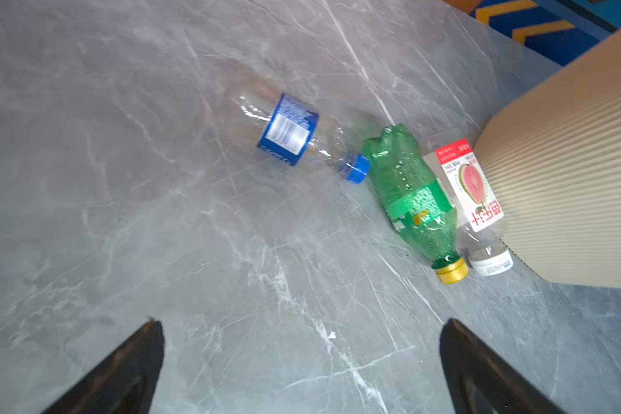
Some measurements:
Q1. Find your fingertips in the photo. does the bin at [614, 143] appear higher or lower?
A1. In the photo, the bin at [614, 143] appears higher than the fingertips.

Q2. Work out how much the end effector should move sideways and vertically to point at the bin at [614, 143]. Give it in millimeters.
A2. The offset is 261mm to the right and 1mm up.

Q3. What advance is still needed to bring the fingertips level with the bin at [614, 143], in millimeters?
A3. 159mm along the approach axis.

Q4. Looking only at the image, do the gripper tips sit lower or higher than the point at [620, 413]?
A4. In the image, the gripper tips appear higher than the point at [620, 413].

